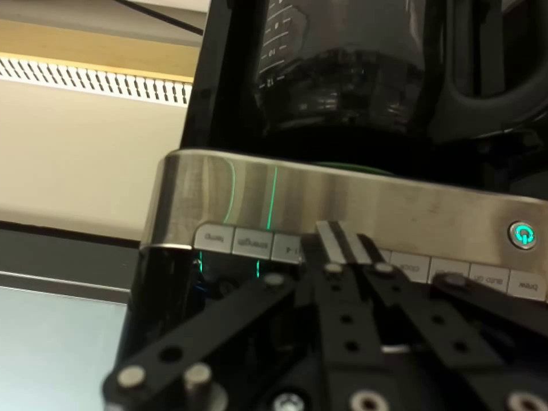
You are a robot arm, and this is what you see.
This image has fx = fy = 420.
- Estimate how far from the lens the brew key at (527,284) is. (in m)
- It's roughly 0.176 m from the lens.
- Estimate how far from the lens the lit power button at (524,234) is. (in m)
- It's roughly 0.184 m from the lens.
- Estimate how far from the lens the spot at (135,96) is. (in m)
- It's roughly 0.559 m from the lens.
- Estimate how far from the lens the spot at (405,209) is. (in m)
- It's roughly 0.183 m from the lens.
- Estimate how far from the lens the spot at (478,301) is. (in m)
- It's roughly 0.115 m from the lens.
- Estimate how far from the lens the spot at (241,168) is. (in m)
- It's roughly 0.187 m from the lens.
